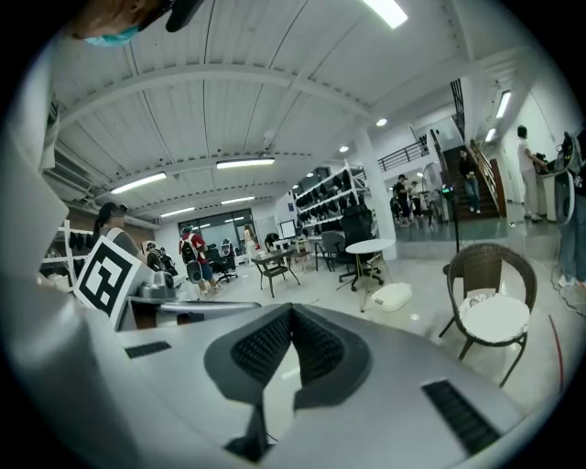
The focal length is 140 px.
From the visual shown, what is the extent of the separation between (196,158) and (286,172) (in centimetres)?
264.1

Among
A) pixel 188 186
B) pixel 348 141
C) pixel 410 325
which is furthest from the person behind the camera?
pixel 188 186

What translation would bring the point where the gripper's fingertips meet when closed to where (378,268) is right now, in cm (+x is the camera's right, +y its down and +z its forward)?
(131.6, 47.8, 185.7)

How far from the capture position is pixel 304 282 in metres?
2.40

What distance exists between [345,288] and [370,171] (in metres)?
2.12

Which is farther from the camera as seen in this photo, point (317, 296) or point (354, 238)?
point (354, 238)

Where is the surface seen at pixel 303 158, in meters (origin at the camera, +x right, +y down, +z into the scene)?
(0.206, -2.025, 3.343)

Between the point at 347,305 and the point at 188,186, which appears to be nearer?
the point at 347,305

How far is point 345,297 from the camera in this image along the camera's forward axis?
63.59 inches

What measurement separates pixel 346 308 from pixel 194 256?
2.78 meters

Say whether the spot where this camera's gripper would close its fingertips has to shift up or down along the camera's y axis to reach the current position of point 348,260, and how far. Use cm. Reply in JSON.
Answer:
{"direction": "down", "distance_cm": 27.7}

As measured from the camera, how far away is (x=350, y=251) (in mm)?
1266

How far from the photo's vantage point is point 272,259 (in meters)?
2.10

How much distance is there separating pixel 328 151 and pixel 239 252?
466.4 cm

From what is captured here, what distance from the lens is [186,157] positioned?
2042 mm

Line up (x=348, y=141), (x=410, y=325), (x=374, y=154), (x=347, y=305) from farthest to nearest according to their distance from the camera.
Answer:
1. (x=348, y=141)
2. (x=374, y=154)
3. (x=347, y=305)
4. (x=410, y=325)

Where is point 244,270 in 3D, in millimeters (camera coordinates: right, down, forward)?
(-1720, 1183, 4374)

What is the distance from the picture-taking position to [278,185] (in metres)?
4.91

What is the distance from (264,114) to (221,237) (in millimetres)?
4597

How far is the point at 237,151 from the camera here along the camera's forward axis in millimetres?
2498

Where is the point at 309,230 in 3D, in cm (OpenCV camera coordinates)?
(36.7, -13.3, 376.7)

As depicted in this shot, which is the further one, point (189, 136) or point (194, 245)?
point (194, 245)

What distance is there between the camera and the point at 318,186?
292.6 centimetres

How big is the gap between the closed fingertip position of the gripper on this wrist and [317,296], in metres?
1.93

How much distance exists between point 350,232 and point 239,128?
2515 mm

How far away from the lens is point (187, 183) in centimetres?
295.6

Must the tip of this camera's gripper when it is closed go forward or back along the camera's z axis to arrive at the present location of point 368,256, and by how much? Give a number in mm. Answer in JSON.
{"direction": "forward", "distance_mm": 1528}
